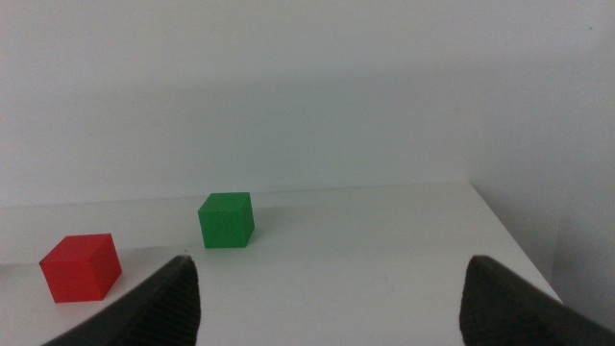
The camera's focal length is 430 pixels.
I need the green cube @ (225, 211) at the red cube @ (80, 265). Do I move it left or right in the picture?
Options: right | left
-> left
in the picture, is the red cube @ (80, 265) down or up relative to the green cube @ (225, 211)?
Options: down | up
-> down
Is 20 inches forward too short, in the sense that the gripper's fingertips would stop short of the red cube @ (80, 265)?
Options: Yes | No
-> No
